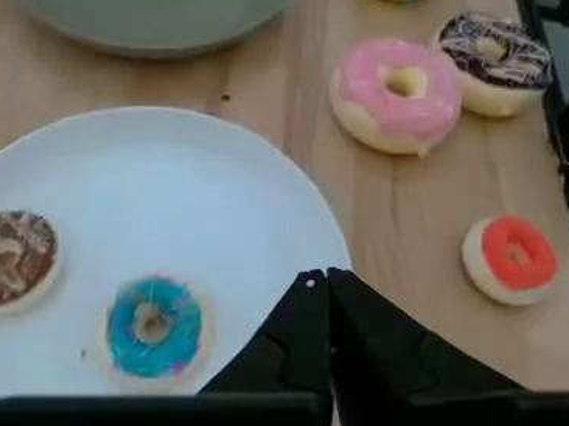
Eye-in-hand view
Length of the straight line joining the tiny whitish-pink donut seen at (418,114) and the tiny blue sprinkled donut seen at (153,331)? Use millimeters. 199 mm.
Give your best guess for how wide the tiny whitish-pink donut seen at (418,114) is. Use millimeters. 80 mm.
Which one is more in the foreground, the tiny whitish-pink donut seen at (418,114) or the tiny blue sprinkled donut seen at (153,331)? The tiny blue sprinkled donut.
